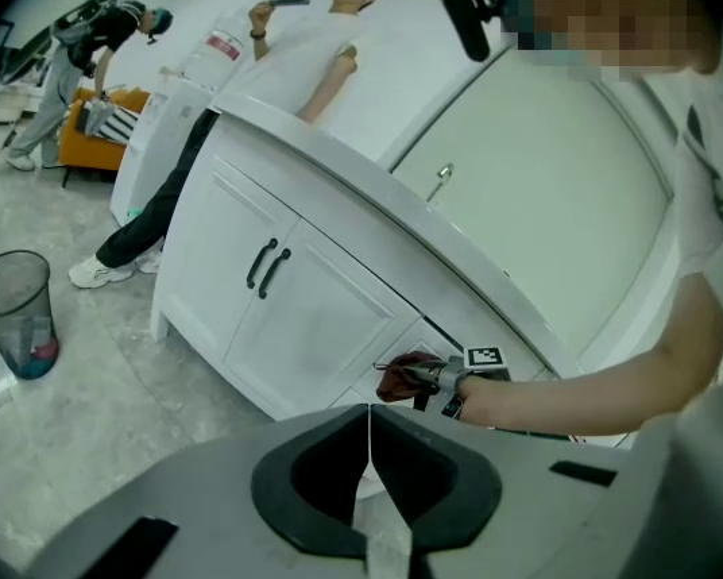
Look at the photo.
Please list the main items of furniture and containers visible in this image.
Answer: White cabinet, orange chair, mesh wastebasket
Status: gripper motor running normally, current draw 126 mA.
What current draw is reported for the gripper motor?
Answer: 126 mA
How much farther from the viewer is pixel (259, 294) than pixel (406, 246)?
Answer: 0.06m
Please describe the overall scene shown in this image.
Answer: The image shows an indoor room with a grey tiled floor and a white cabinet with black handles. Several people are present, and one person's arm reaches in front of the cabinet with a handheld device that is gripping a dark reddish-brown cloth. The dark jaws of a gripper appear in the foreground.
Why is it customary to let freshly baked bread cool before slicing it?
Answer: Cooling allows the crumb to set, so that the bread slices cleanly without becoming gummy.
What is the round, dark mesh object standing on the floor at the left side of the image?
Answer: It is a wastebasket with some discarded items inside.
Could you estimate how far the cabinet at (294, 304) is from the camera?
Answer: 0.40m
